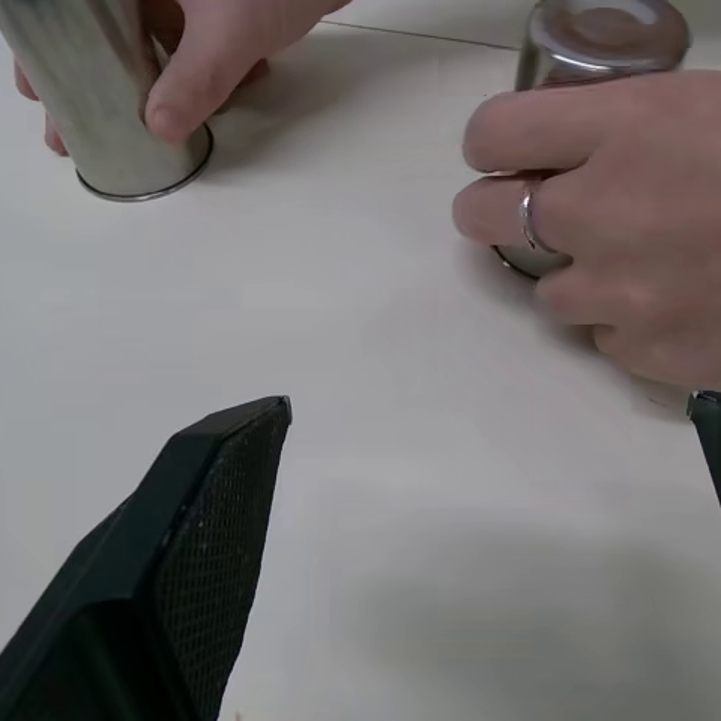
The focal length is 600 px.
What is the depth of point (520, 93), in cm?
16.3
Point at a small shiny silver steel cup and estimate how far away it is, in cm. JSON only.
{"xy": [86, 53], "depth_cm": 20.2}
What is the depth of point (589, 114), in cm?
14.7
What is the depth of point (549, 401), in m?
0.198
